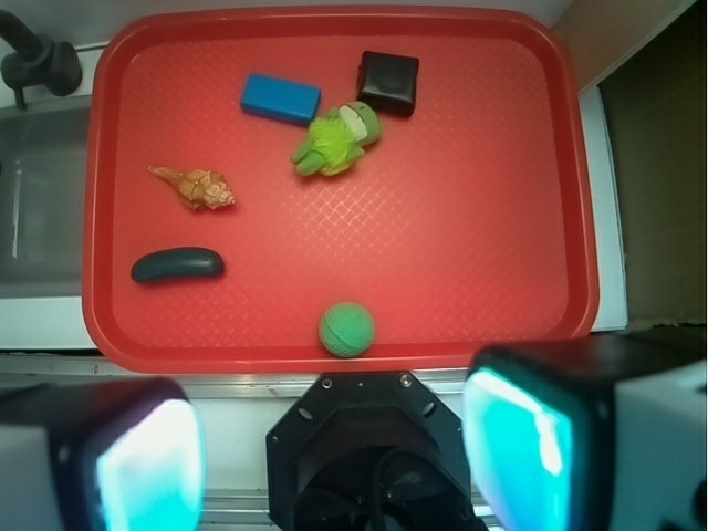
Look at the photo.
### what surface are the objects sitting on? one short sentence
They're on a red plastic tray with a raised rim.

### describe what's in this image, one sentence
A wrist or gripper camera view looking down at a few small objects, including toys and blocks, spread out on a tray, with gripper fingers at the bottom edge.

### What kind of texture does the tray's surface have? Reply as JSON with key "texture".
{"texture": "embossed crosshatch"}

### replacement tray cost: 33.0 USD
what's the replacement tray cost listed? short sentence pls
The replacement tray cost is 33.0 USD.

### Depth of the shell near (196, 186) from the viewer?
Roughly 273 millimetres.

